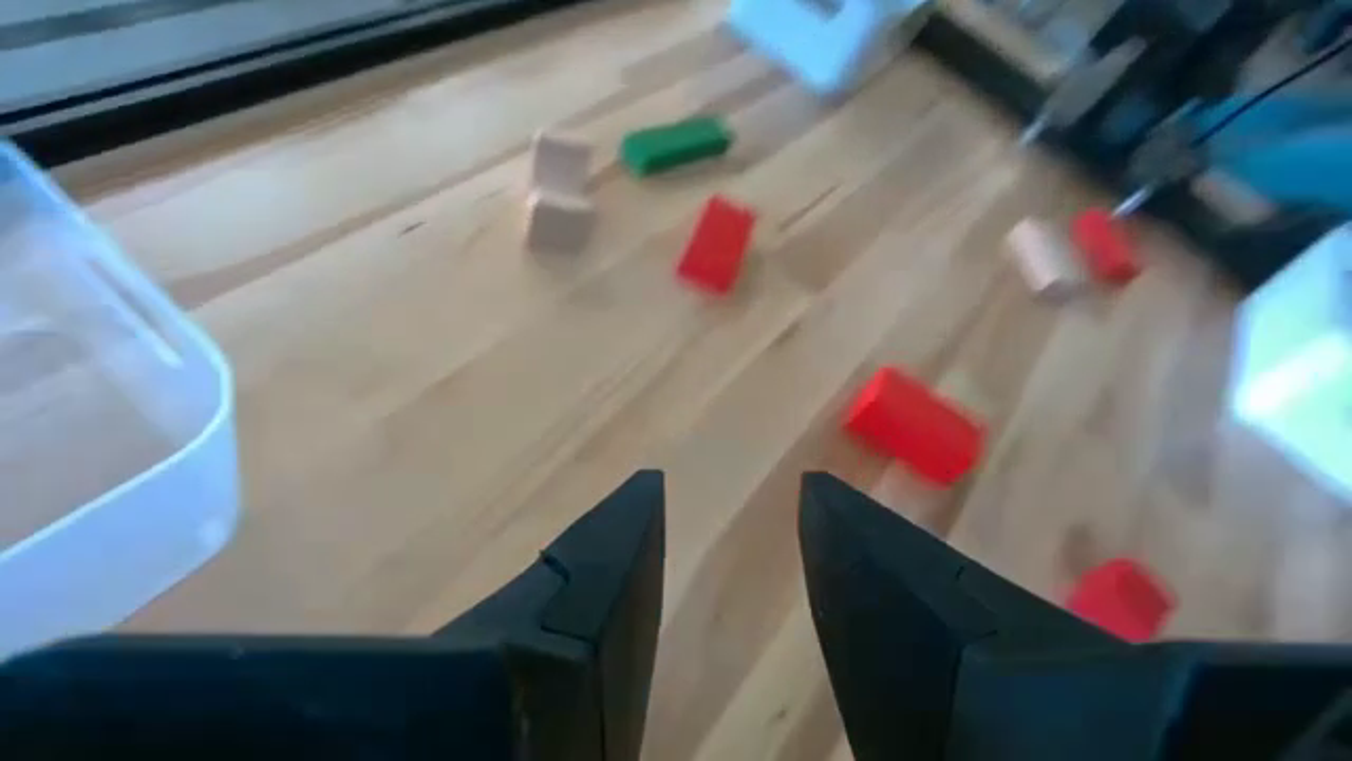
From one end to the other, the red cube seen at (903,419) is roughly 64 millimetres.
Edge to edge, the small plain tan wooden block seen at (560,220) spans 32 millimetres.
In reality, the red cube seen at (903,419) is 38 millimetres wide.
